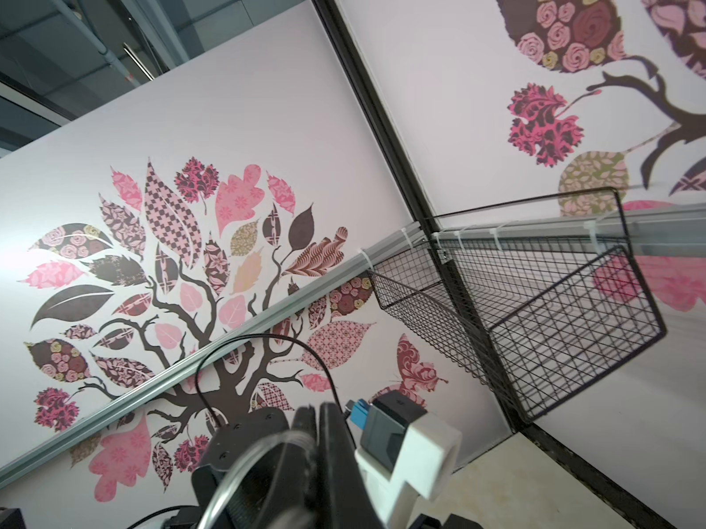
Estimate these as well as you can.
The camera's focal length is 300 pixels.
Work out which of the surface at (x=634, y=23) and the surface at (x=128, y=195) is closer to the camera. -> The surface at (x=634, y=23)
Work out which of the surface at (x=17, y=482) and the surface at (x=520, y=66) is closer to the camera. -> The surface at (x=520, y=66)
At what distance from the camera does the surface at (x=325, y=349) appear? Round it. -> 64 centimeters
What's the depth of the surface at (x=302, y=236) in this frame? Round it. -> 61 centimeters
